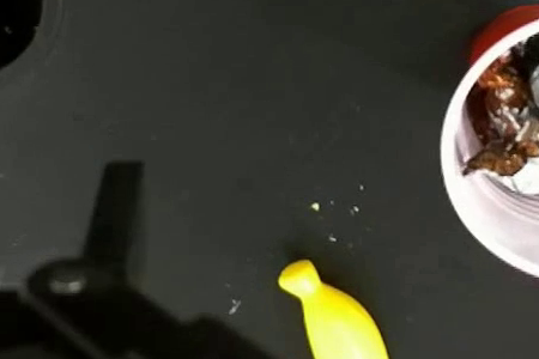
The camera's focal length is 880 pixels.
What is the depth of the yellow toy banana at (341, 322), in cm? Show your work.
Real size ≈ 2.8 cm
Edges: (307, 338), (368, 311)
Size in pixels = √((368 − 307)² + (338 − 311)²) = 67 px
Distance from the camera = focal length × real size / size in pixels = 880 × 2.8 / 67 = 36.8 cm
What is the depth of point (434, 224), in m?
0.365
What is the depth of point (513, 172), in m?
0.270
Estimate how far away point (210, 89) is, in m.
0.359
